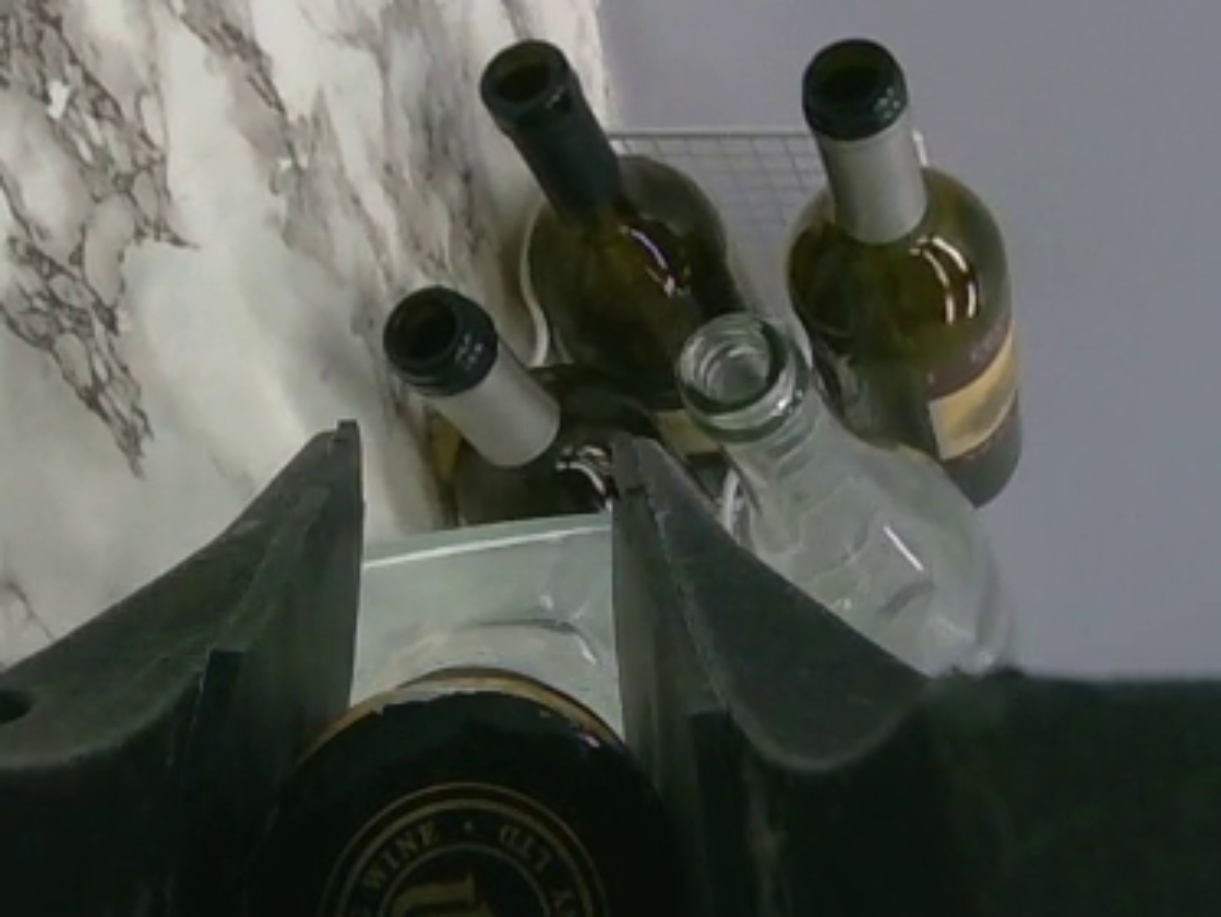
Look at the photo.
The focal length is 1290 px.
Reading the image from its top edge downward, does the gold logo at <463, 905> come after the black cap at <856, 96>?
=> Yes
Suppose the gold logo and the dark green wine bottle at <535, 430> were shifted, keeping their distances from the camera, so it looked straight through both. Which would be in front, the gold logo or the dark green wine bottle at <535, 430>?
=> The gold logo
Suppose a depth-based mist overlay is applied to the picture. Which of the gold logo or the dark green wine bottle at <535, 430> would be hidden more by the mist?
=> The dark green wine bottle
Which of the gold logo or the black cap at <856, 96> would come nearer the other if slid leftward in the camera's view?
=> The black cap
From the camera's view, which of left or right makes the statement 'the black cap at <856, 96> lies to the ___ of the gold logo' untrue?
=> Left
